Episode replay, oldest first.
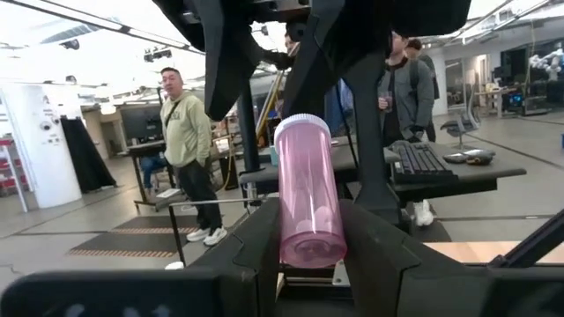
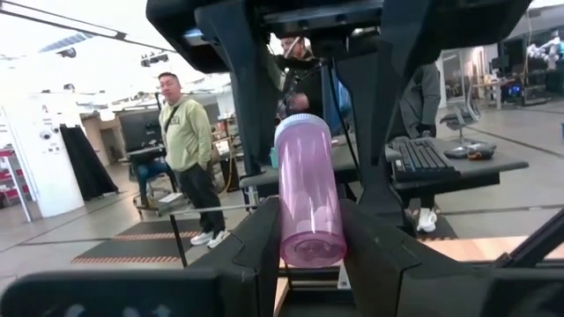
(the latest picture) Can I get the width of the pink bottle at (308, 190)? approx. 2.1cm
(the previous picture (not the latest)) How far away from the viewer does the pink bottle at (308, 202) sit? approx. 9.8cm
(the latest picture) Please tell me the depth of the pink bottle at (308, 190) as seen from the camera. approx. 10.2cm
